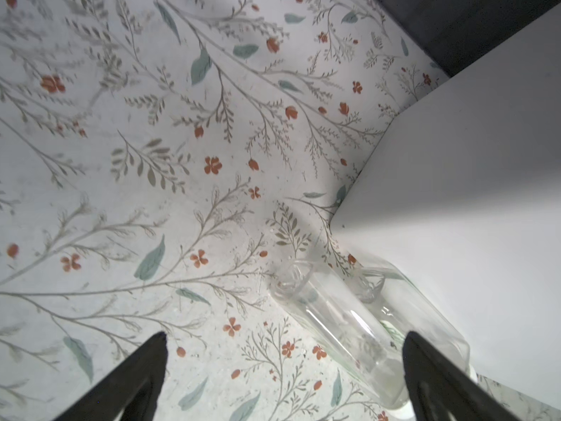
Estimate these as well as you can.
lens-to-surface at (89, 82) distance = 7.6 inches
viewer distance to the surface at (418, 270) = 8.0 inches
the surface at (311, 96) or the surface at (442, 364) farther away = the surface at (311, 96)
depth to the surface at (316, 140) = 10.6 inches
closer one (the surface at (35, 304), the surface at (301, 198)) = the surface at (35, 304)
